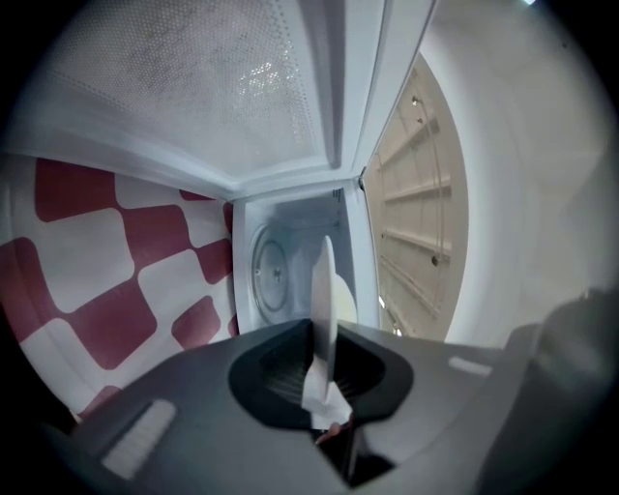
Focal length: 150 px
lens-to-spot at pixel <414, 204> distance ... 331.9 centimeters
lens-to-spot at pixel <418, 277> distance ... 325.5 centimeters
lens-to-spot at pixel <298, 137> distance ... 12.6 centimeters
